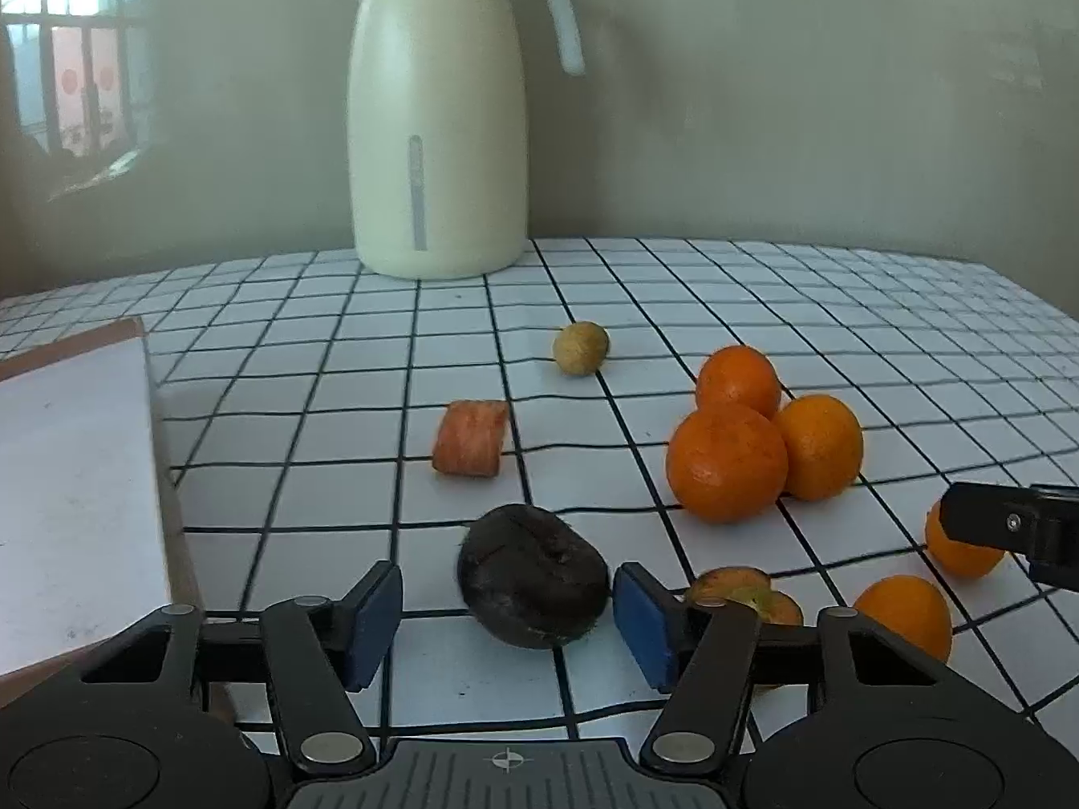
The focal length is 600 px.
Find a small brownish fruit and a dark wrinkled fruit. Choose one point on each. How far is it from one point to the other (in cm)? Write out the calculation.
Small brownish fruit: at (581, 348), depth ≈ 27.8 cm
Dark wrinkled fruit: at (533, 576), depth ≈ 14.7 cm
Difference across the image ≈ 8.0 cm
Depth difference = 27.8 - 14.7 = 13.1 cm
Distance = √(difference across the image² + depth difference²) = √(8.0² + 13.1²) = 15.3 cm
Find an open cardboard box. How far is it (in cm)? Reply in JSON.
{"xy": [10, 487], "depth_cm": 20.2}
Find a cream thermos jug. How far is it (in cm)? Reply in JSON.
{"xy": [438, 110], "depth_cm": 34.5}
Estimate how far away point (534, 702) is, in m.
0.14
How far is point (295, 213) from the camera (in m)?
0.50
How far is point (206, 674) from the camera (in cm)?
8.3
